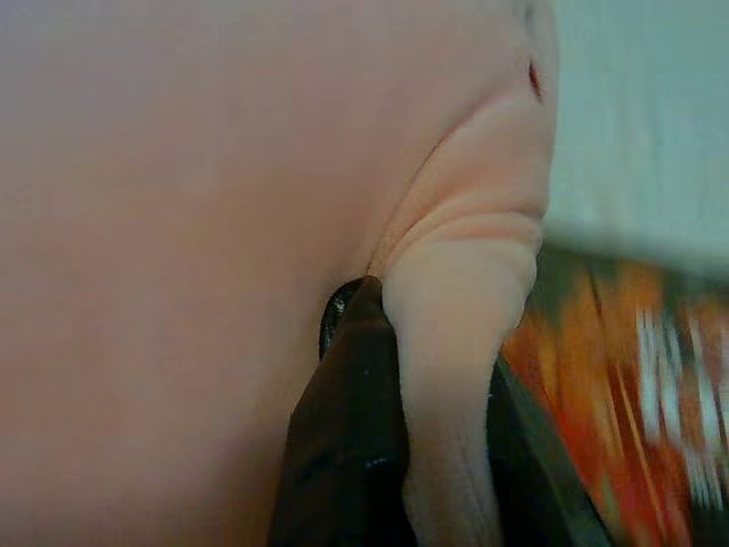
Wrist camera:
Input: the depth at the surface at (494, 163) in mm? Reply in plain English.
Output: Approximately 102 mm.
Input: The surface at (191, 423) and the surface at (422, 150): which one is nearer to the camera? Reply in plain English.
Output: the surface at (191, 423)
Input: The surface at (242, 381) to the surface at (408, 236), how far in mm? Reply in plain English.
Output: Just about 42 mm.
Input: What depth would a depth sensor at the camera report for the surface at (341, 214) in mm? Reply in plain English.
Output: Close to 98 mm.
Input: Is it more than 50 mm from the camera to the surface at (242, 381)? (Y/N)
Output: Y.
